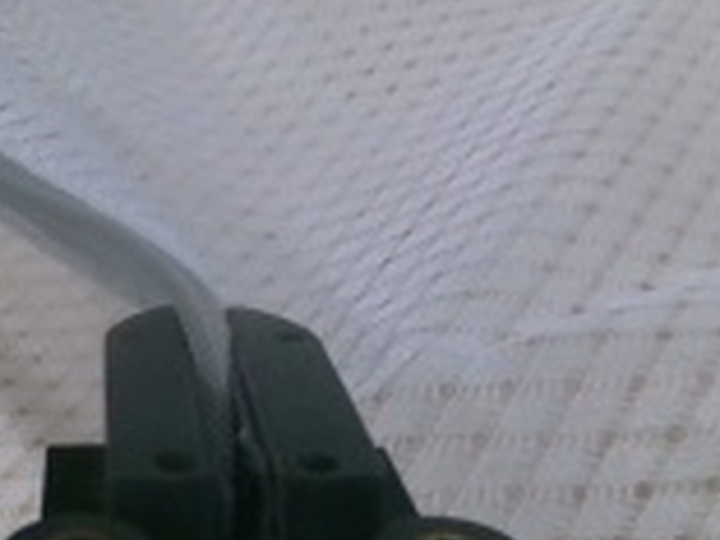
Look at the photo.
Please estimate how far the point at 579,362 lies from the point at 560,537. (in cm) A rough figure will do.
Close to 3 centimeters.
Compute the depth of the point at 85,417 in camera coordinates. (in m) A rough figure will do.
0.16 meters or so.
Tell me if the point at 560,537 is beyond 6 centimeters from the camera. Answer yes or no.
Yes.
